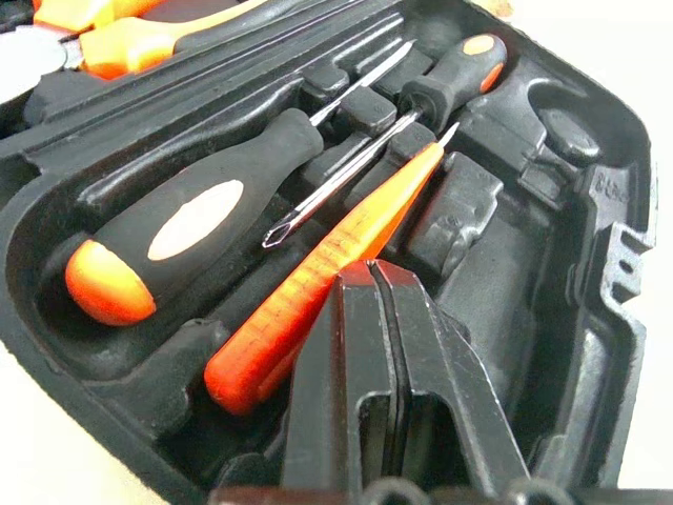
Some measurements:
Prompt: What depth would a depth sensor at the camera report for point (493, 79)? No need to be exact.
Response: The depth is 19 cm.

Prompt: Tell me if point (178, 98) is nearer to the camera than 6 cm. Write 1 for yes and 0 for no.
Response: 0

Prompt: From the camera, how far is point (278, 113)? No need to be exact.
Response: The camera is 14 cm from point (278, 113).

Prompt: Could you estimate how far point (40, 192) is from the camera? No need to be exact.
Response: Estimated at 9 cm.

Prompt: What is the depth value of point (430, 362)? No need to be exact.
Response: The camera is 6 cm from point (430, 362).

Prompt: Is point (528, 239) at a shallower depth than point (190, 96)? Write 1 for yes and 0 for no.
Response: 0

